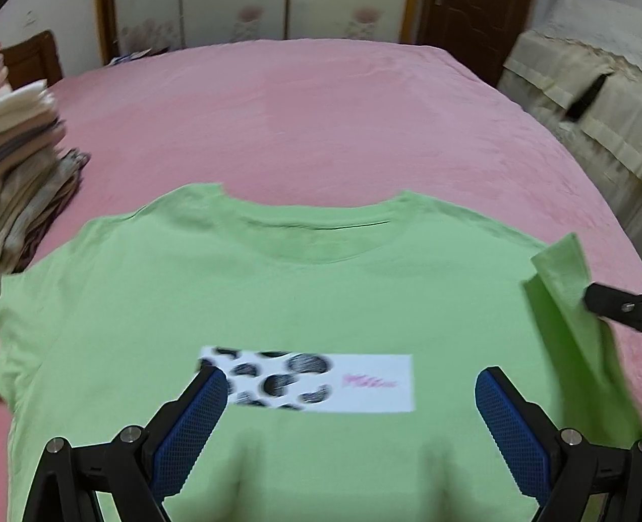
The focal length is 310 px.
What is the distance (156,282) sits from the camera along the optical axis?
0.22m

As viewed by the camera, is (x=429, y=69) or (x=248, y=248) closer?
(x=248, y=248)

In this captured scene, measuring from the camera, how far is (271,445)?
0.15 metres

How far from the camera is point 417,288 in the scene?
21.3cm

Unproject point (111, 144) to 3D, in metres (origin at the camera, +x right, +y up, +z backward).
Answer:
(-0.357, 0.202, -0.411)

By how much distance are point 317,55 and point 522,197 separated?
0.73m

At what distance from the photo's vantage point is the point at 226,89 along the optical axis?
21.18 inches

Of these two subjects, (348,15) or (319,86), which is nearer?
(319,86)

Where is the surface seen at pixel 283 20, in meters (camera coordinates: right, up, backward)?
(-0.258, 1.426, -1.427)

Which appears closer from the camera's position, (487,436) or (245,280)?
(487,436)

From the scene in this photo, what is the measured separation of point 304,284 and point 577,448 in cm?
18.9

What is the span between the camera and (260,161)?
1.081 ft

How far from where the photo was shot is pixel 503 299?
20.3cm

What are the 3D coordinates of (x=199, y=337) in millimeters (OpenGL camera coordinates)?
(-81, -49, -191)

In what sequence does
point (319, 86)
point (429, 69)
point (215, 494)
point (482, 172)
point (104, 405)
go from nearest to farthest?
point (215, 494) < point (104, 405) < point (482, 172) < point (319, 86) < point (429, 69)

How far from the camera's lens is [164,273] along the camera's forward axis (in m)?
0.22

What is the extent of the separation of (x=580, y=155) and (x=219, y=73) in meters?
1.14

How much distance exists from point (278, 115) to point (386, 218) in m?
0.27

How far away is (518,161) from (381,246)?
282 mm

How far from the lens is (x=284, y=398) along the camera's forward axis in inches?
6.55

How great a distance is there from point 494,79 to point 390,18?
123.5 cm

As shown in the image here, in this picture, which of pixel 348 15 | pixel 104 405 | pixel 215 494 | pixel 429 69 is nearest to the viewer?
pixel 215 494

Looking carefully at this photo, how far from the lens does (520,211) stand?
0.28 m
